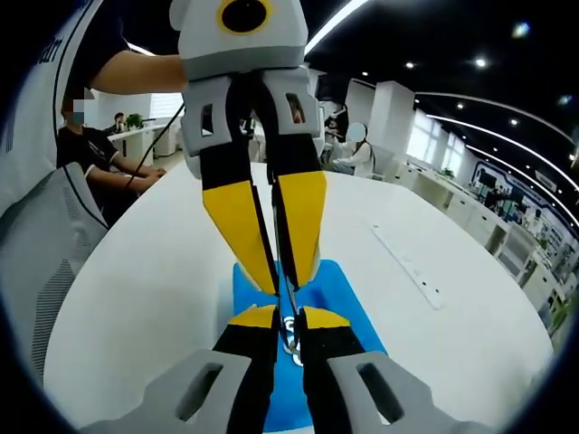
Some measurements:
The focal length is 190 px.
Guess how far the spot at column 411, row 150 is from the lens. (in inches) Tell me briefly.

164.6 inches.

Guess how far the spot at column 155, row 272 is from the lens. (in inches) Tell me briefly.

8.2 inches.

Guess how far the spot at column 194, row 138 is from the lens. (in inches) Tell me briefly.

3.1 inches.

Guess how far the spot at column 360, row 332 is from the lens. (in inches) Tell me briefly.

6.0 inches.

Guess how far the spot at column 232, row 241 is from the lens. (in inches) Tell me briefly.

2.8 inches.

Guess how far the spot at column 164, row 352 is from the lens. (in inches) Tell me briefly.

4.9 inches.

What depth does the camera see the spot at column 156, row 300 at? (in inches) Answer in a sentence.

That's 6.8 inches.

